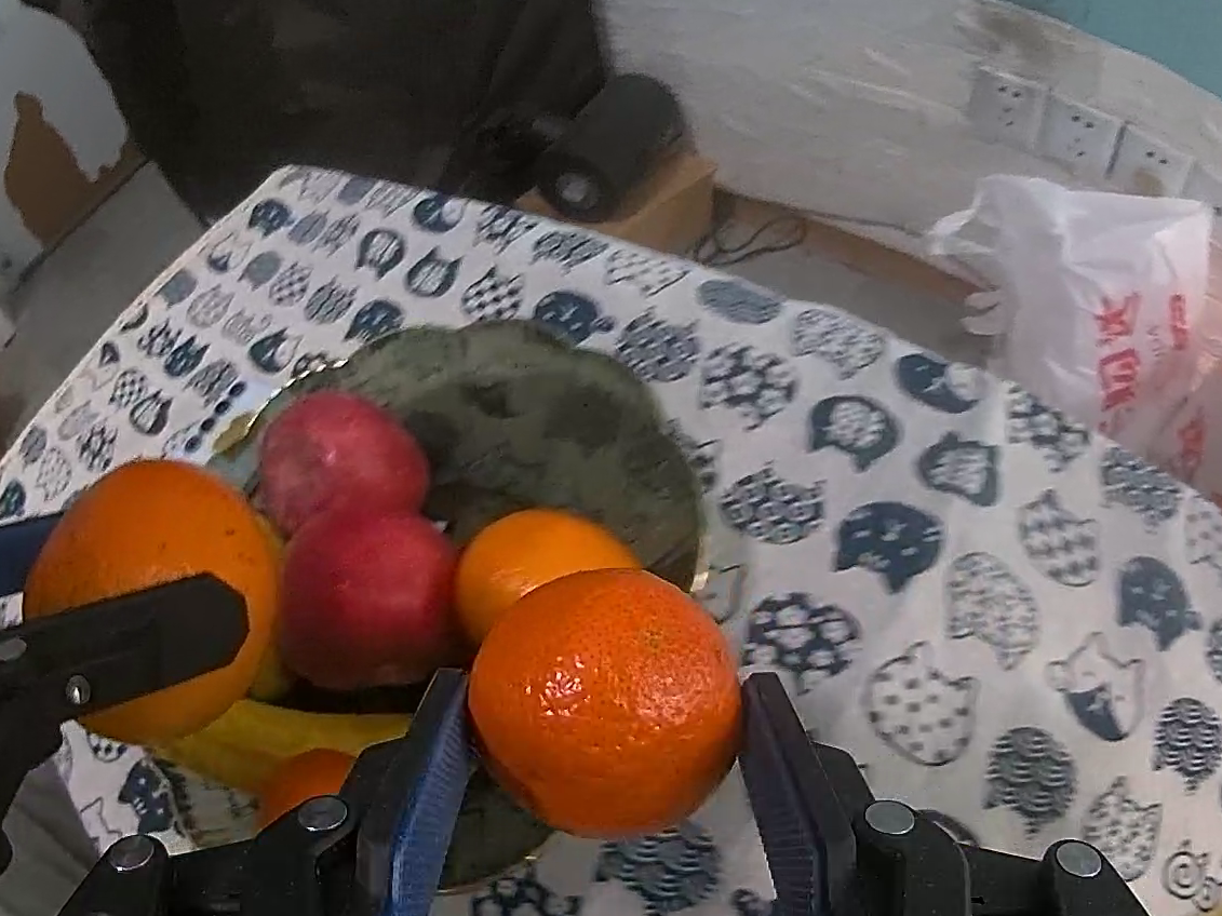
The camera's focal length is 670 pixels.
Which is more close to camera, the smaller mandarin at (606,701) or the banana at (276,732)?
the smaller mandarin
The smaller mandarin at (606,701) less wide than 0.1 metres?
yes
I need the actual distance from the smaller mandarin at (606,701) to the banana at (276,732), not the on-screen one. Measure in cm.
16.6 centimetres
